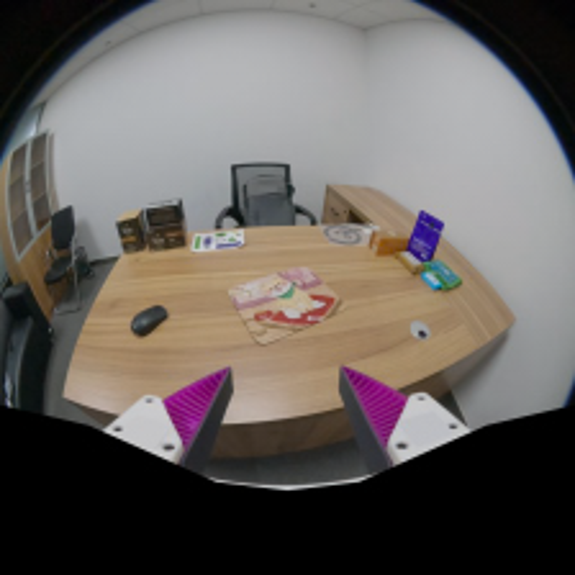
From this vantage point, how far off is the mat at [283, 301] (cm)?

57.8 cm

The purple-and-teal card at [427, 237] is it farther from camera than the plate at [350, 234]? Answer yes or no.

no

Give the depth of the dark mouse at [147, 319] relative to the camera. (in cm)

45.8 cm

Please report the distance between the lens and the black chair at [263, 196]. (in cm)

135.9 cm

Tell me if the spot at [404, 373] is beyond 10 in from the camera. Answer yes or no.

yes

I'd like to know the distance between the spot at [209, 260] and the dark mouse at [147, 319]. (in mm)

303 mm

